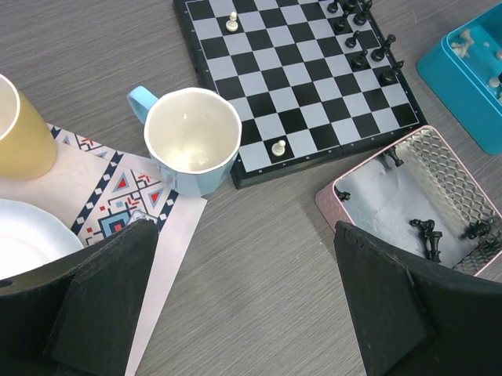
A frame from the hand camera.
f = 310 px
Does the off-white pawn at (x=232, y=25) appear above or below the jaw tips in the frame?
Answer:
The off-white pawn at (x=232, y=25) appears above the jaw tips in the frame.
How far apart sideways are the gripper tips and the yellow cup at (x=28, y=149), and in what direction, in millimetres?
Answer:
201 millimetres to the left or so.
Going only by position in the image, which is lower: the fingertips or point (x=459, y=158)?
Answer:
In the image, the fingertips appear lower than point (x=459, y=158).
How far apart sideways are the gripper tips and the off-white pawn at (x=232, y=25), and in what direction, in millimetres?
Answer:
19 millimetres to the left or so.
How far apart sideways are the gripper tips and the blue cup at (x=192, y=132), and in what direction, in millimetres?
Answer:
60 millimetres to the left or so.
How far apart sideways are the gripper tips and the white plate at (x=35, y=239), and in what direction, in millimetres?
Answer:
205 millimetres to the left or so.
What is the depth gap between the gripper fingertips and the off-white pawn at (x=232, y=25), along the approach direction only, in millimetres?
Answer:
348 millimetres ahead.
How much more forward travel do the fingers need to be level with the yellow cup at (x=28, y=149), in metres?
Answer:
0.128 metres.
